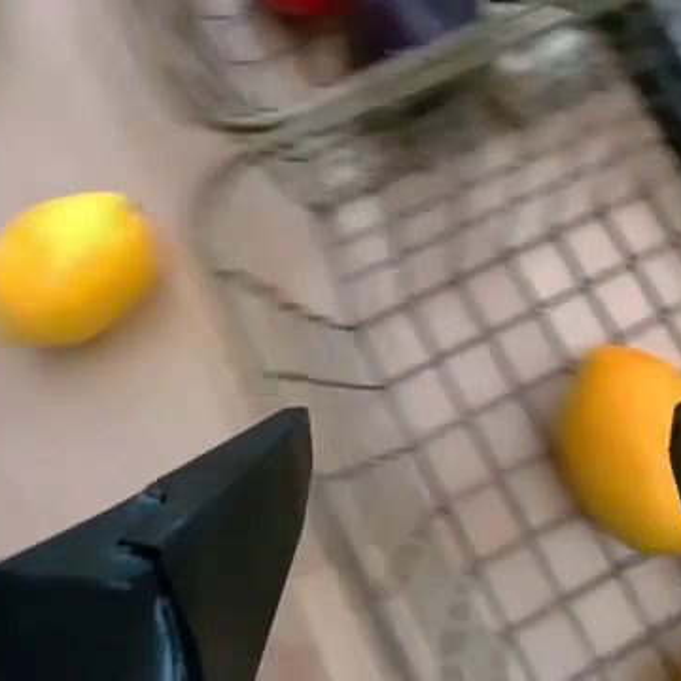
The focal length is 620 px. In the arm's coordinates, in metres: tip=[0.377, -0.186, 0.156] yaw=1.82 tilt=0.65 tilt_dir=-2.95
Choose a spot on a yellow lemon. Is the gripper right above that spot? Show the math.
Yellow lemon: pixel (70, 258)
Where the gripper would land: (437, 492)
Error right in the picture ~ -0.140 m
Error up in the picture ~ 0.081 m
Picture right, in the arm's axes = (cos(yaw), sin(yaw)) = (cos(1.82), sin(1.82)) = (-0.247, 0.969)
Picture up, in the arm's axes = (-sin(yaw), cos(yaw)) = (-0.969, -0.247)
Move = error right * picture right + error up * picture up = -0.140 * (-0.247, 0.969) + 0.081 * (-0.969, -0.247) = (-0.044, -0.156) m
Goal = tip + move = (0.377, -0.186) + (-0.044, -0.156) = (0.333, -0.342) m
Length of the move = sqrt((-0.044)**2 + (-0.156)**2) = 0.162 m
Lined up (within 0.02 m)? 0.162 >= 0.02, so no
